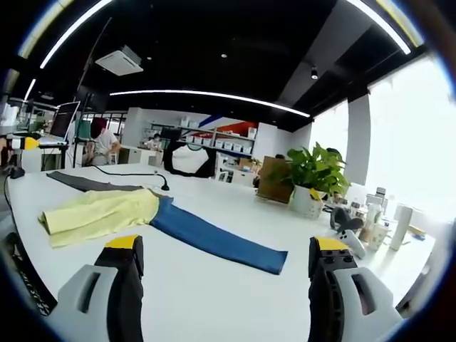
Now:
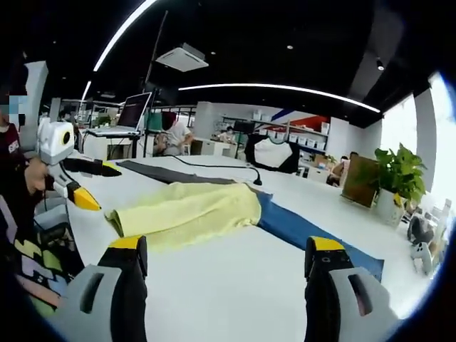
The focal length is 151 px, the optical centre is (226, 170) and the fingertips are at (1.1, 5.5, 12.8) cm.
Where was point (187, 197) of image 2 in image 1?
[95, 202]
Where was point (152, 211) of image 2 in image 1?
[66, 214]
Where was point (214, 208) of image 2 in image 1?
[115, 211]
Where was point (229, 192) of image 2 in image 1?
[131, 196]
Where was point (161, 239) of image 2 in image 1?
[72, 235]
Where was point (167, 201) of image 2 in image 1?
[79, 205]
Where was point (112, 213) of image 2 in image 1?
[42, 215]
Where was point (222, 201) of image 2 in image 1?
[122, 205]
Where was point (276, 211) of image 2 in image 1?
[172, 212]
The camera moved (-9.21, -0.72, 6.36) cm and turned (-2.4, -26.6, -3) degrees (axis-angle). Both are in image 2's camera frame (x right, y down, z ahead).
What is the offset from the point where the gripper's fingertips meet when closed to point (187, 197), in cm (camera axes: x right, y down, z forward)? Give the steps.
Same point in image 1: (95, 202)
Lens distortion: too large to triangulate
Depth ≈ 31.8 cm
Right of the camera ≈ -8.5 cm
Down from the camera ≈ 6.0 cm
From the fingertips = (right, down, depth) − fingertips = (-8.5, 6.0, 31.8) − (1.1, 5.5, 12.8) = (-9.6, 0.5, 19.0) cm
Between the fingers? no
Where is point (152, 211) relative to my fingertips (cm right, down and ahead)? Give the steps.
Same point in image 1: (66, 214)
Lens distortion: too large to triangulate
Depth ≈ 23.2 cm
Right of the camera ≈ -12.8 cm
Down from the camera ≈ 7.2 cm
From the fingertips = (right, down, depth) − fingertips = (-12.8, 7.2, 23.2) − (1.1, 5.5, 12.8) = (-13.9, 1.7, 10.4) cm
Between the fingers? no
